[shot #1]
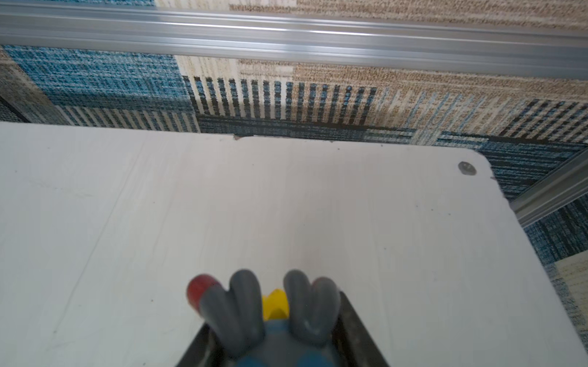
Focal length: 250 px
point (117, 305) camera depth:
12.7 cm
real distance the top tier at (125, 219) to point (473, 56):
30.9 cm
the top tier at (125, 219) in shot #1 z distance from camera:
15.2 cm
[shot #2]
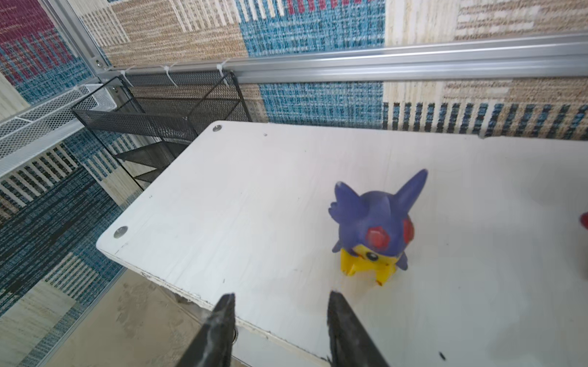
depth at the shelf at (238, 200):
22.7 cm
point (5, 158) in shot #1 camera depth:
16.9 cm
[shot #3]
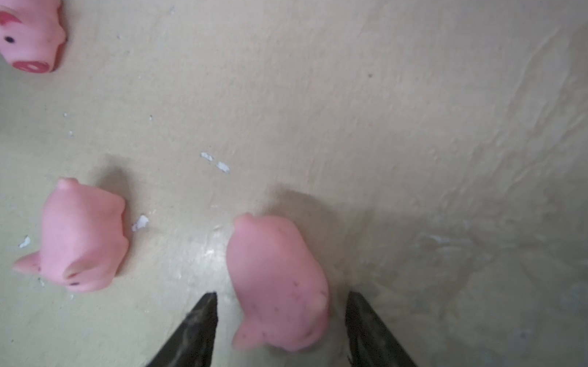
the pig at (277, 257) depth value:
8.3 cm
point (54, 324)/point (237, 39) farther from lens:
point (54, 324)
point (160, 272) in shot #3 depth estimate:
11.9 cm
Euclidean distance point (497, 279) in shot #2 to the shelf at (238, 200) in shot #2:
18.6 cm
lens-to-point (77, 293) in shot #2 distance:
61.5 cm
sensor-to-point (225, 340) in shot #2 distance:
7.8 cm
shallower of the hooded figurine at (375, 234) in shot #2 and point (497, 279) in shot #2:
the hooded figurine at (375, 234) in shot #2
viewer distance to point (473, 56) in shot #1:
22.8 cm
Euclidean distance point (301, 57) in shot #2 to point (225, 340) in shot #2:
33.9 cm
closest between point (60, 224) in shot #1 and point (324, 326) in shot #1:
point (324, 326) in shot #1
